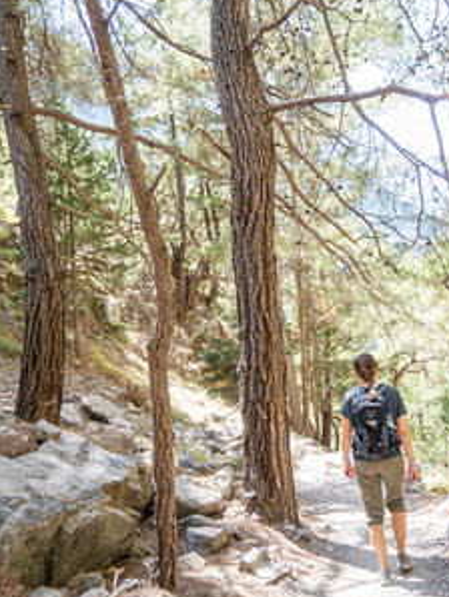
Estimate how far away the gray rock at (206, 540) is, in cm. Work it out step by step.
Edges: (185, 539), (227, 539)
True size ≈ 37.4 cm
Size in pixels = 227 − 185 = 42 px
Focal length ≈ 590 px
Depth = focal length × true size / size in pixels = 590 × 37.4 / 42 = 525.4 cm
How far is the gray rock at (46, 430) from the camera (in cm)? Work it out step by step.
Edges: (32, 431), (61, 431)
True size ≈ 25.5 cm
Size in pixels = 61 − 32 = 29 px
Depth = focal length × true size / size in pixels = 590 × 25.5 / 29 = 518.8 cm
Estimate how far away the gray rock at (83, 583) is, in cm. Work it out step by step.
Edges: (67, 587), (103, 575)
True size ≈ 25.3 cm
Size in pixels = √((103 − 67)² + (587 − 575)²) = 38 px
Depth = focal length × true size / size in pixels = 590 × 25.3 / 38 = 392.8 cm
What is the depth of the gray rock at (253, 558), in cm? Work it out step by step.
Edges: (239, 570), (266, 550)
True size ≈ 28.8 cm
Size in pixels = √((266 − 239)² + (570 − 550)²) = 34 px
Depth = focal length × true size / size in pixels = 590 × 28.8 / 34 = 499.8 cm
